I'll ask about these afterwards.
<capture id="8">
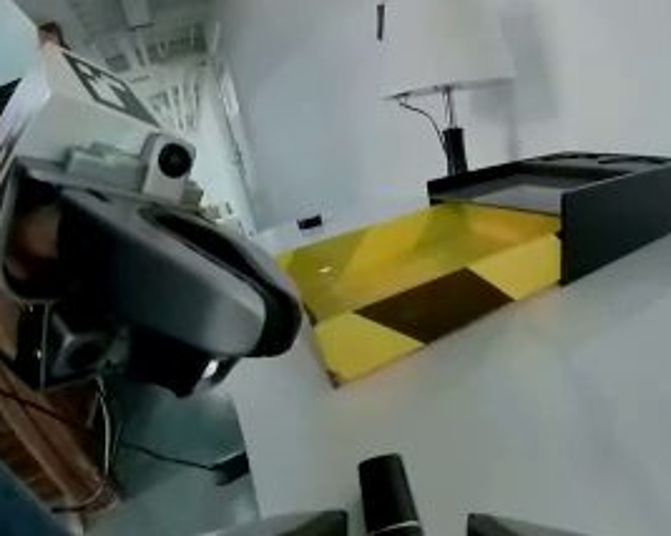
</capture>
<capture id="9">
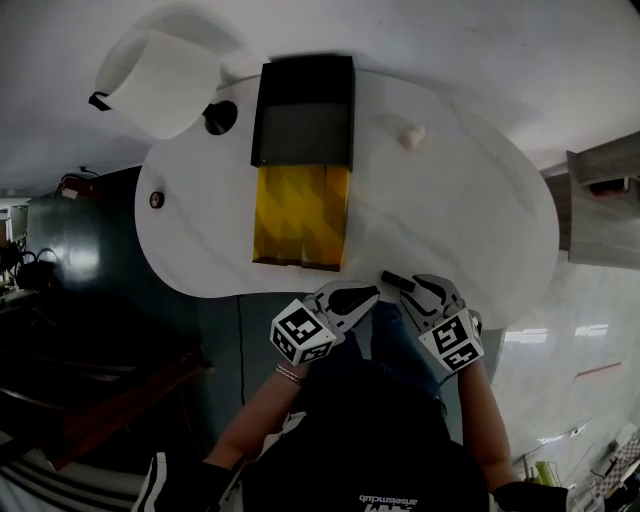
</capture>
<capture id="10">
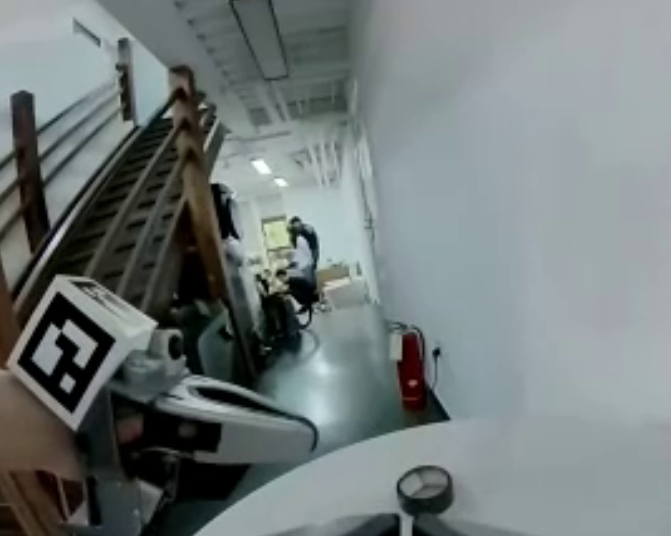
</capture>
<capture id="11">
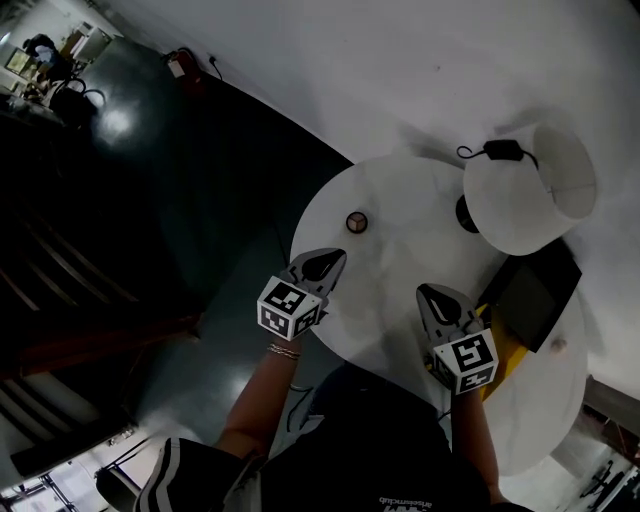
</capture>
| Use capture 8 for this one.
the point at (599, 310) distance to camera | 24 centimetres. |
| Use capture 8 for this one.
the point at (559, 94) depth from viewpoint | 50 centimetres. |
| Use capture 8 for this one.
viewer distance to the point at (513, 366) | 21 centimetres. |
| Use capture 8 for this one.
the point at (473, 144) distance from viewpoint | 73 centimetres. |
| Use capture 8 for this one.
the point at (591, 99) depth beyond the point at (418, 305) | 21 centimetres. |
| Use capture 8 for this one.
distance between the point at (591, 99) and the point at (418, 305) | 46 centimetres. |
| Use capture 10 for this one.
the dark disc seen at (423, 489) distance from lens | 27 centimetres. |
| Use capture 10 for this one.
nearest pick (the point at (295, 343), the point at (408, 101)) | The point at (408, 101). |
